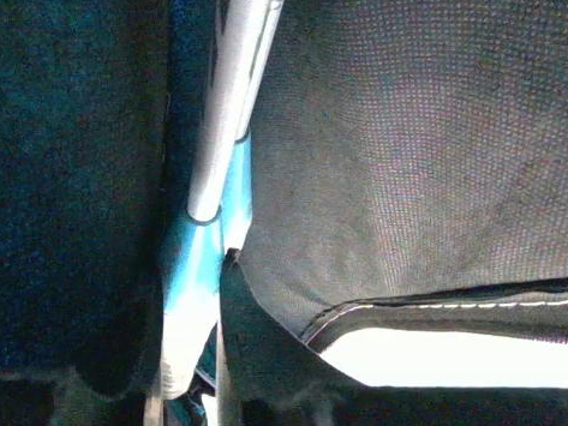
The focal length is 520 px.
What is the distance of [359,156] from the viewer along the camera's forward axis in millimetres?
189

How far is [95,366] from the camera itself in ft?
0.236

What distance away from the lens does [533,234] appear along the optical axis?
141 millimetres

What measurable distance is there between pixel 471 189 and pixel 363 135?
0.043 m

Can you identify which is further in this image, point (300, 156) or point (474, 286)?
point (300, 156)

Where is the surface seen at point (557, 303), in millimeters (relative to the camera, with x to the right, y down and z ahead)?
(70, 23, 147)

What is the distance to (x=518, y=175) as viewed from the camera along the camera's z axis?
133mm

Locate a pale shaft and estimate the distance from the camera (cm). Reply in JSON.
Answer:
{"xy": [245, 40], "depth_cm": 8.7}

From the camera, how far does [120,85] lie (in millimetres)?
91

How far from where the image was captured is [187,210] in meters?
0.114

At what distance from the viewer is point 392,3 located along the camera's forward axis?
0.442 ft

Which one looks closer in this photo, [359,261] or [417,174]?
[417,174]

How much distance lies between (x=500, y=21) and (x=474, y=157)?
0.038 meters

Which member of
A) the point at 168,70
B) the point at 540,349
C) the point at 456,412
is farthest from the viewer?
the point at 540,349

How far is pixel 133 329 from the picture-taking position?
8.9 centimetres

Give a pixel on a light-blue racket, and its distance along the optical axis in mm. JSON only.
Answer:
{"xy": [201, 250], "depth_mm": 119}

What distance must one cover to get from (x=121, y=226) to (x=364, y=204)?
122 millimetres

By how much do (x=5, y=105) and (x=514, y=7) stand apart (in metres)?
0.097

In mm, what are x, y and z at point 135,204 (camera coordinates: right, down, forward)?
(-31, -2, 105)
